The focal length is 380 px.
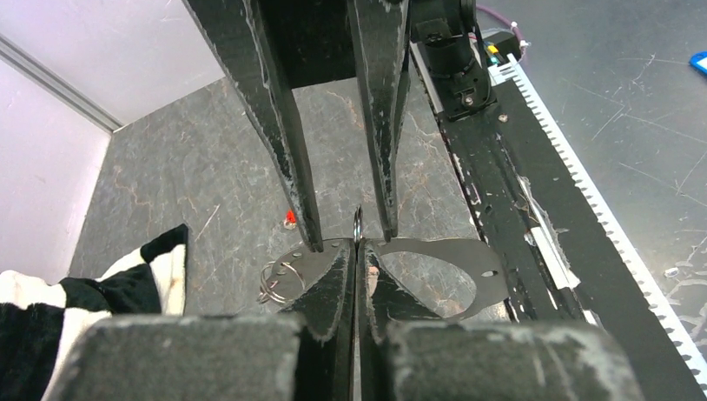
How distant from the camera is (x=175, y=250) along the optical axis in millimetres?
583

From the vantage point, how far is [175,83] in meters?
0.857

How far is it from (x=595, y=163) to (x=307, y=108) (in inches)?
17.36

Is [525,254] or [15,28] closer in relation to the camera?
[525,254]

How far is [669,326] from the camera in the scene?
314mm

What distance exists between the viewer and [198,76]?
33.56 inches

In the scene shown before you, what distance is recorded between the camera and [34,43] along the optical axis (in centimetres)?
74.8

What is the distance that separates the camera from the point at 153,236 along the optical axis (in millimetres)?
644

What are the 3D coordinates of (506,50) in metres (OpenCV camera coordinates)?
(0.223, -0.219, 0.539)

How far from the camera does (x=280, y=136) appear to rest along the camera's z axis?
11.9 cm

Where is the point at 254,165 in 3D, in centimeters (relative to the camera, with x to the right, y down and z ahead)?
(-16.6, -5.8, 63.2)

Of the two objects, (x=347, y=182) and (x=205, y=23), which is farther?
(x=347, y=182)

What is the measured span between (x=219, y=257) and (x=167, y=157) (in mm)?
303

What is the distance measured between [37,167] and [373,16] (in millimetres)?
880

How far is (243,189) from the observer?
61.3 centimetres

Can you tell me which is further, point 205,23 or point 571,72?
point 571,72

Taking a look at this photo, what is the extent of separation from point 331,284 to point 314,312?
18mm
